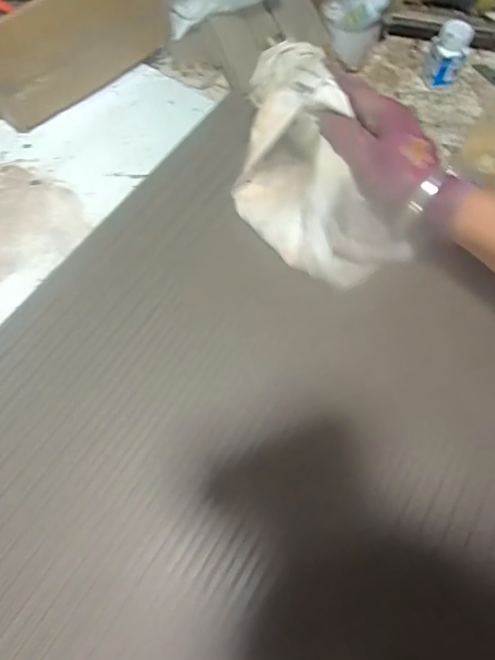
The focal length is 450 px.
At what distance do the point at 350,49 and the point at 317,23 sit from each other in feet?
0.185

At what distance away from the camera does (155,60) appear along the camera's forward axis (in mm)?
636

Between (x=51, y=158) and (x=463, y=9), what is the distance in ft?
2.208

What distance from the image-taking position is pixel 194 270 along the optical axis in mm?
397

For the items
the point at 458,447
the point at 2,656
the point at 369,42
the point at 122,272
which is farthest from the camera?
the point at 369,42

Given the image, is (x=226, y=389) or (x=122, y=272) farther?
(x=122, y=272)

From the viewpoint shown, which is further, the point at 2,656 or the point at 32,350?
the point at 32,350

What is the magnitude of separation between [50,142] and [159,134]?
5.11 inches

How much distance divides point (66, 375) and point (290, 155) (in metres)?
0.272

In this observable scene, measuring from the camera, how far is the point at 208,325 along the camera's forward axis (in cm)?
37.6

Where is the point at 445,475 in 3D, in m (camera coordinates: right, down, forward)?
(0.147, 0.108, 0.333)

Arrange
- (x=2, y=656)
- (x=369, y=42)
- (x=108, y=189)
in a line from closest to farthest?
1. (x=2, y=656)
2. (x=108, y=189)
3. (x=369, y=42)

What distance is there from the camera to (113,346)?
1.203ft

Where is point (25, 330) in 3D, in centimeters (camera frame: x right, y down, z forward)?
(-18.0, 0.1, 36.5)

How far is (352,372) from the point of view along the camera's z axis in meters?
0.371

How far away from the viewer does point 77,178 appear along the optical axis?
20.55 inches

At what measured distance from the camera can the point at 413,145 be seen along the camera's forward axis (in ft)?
1.109

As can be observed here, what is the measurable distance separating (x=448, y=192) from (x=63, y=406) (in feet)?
1.097

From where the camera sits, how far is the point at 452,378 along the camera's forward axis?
374 mm

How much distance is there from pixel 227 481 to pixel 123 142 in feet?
1.403

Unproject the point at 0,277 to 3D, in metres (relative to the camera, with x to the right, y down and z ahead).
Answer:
(-0.253, -0.054, 0.461)

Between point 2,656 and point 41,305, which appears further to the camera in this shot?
point 41,305

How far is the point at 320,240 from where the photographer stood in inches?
14.35
